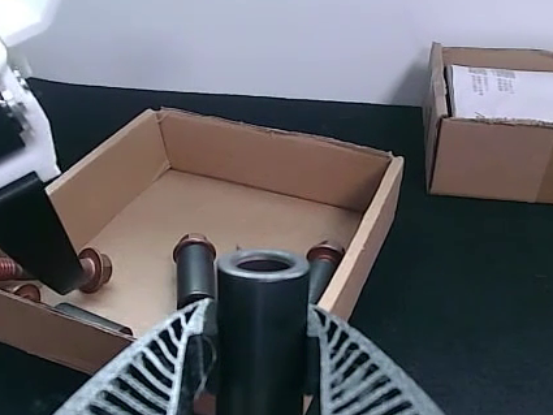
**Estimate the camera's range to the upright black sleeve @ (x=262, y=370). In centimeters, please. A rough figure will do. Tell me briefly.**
Roughly 12cm from the viewpoint.

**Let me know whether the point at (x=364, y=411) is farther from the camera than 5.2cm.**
Yes

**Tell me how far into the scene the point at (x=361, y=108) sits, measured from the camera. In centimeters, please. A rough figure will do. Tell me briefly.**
Around 44cm.

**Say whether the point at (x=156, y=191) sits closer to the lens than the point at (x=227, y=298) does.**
No

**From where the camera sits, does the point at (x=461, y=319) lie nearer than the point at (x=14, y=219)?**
No

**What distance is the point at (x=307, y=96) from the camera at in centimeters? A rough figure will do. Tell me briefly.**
Around 45cm.

